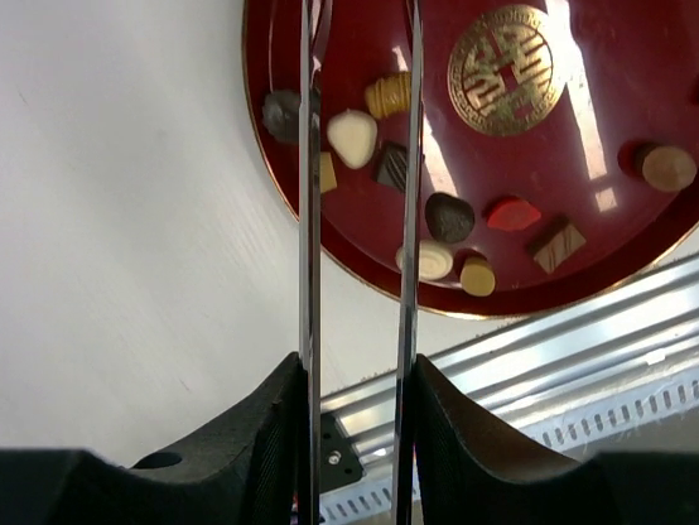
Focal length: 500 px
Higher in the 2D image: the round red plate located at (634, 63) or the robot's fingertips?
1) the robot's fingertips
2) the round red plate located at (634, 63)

2)

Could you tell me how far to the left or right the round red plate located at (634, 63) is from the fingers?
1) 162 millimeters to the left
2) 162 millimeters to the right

2)

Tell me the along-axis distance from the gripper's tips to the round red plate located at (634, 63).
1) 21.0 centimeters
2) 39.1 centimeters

1)

